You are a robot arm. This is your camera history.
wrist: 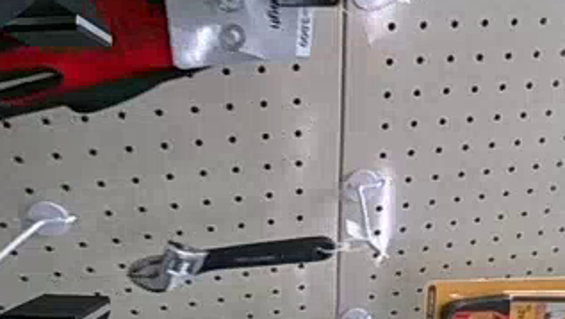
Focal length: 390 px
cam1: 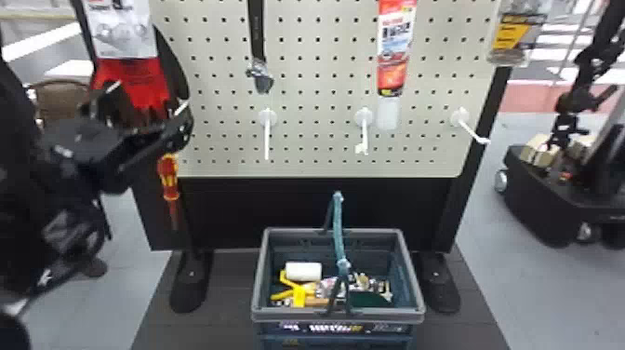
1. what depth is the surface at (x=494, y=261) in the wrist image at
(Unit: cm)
44.0
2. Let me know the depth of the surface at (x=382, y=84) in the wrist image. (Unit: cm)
34.4
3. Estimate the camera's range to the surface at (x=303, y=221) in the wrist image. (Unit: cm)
38.1
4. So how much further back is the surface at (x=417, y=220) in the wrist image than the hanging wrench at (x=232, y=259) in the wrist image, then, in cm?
12.3
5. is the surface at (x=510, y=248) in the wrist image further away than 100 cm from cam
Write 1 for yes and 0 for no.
0
